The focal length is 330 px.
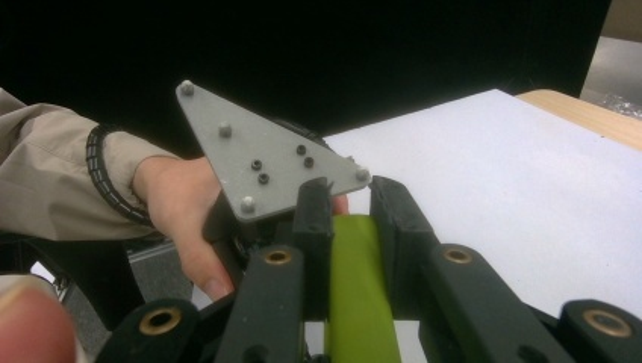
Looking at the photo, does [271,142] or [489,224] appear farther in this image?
[489,224]

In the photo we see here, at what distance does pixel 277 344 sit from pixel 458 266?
1.56 inches

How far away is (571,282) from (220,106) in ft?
0.94

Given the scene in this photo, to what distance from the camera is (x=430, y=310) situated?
0.07 m

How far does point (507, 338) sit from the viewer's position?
50mm

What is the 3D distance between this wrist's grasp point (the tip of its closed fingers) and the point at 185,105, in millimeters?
82

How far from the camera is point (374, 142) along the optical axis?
479 millimetres

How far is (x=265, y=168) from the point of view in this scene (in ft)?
0.44

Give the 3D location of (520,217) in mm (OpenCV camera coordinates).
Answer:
(194, 34, 318)

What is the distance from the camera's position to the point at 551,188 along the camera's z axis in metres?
0.34

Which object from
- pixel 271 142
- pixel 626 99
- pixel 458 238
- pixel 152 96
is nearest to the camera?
pixel 271 142

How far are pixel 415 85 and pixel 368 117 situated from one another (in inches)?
8.16

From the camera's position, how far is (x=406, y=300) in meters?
0.08

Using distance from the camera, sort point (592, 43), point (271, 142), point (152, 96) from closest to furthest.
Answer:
point (271, 142)
point (152, 96)
point (592, 43)

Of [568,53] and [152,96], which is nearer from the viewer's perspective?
[152,96]

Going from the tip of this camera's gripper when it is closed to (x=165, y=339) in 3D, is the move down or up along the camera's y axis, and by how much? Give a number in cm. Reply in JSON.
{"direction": "down", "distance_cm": 1.9}

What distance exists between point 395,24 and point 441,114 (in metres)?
0.62

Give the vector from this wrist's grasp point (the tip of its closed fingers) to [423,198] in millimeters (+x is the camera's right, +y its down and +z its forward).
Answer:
(105, 12, 252)

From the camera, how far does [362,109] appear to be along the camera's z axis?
107.5cm

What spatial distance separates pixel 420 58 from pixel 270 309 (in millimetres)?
1181

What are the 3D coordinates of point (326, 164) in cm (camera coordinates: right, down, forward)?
(0.2, -0.8, 14.2)

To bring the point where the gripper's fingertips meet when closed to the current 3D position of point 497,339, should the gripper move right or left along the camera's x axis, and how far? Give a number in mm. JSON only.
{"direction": "right", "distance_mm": 18}

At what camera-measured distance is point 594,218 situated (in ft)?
0.98

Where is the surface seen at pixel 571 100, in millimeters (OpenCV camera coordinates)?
(394, -128, 513)

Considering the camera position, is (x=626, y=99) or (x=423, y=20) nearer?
(x=423, y=20)

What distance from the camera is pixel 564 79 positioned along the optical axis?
1.24m

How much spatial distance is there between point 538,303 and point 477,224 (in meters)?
0.09
